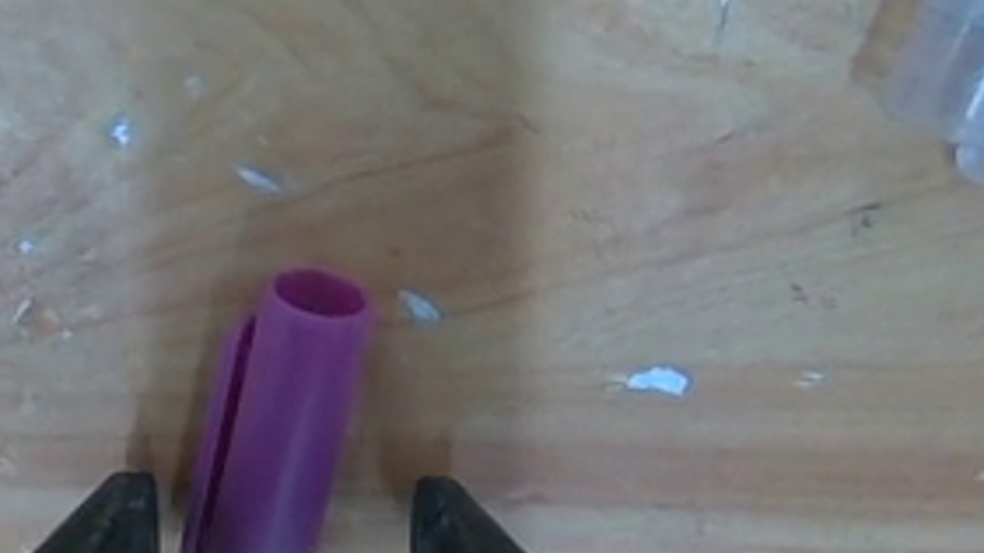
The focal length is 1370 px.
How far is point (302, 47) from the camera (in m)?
0.13
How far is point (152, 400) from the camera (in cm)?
14.6
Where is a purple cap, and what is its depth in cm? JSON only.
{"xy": [292, 362], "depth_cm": 13.2}
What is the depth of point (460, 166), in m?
0.13
